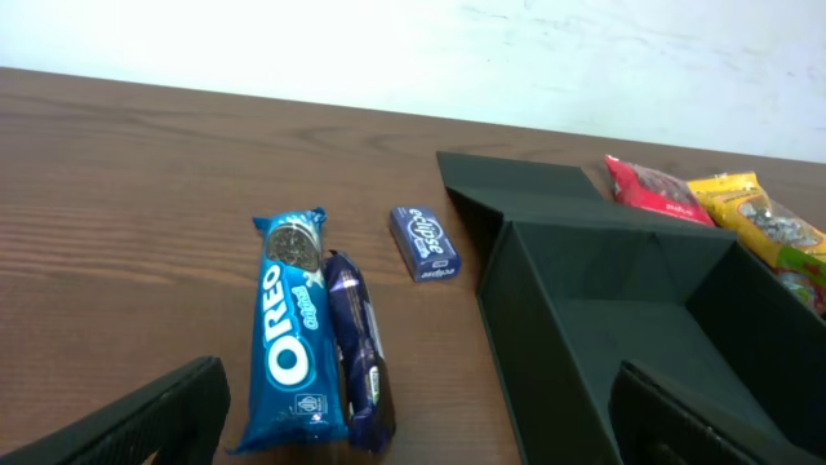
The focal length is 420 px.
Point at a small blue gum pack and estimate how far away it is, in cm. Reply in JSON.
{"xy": [429, 252], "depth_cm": 34.0}
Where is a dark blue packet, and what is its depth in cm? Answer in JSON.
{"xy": [371, 420], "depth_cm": 21.9}
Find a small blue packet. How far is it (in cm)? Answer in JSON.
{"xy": [297, 415], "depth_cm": 21.0}
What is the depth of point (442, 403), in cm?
26.4
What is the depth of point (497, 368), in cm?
29.1
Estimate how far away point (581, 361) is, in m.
0.308
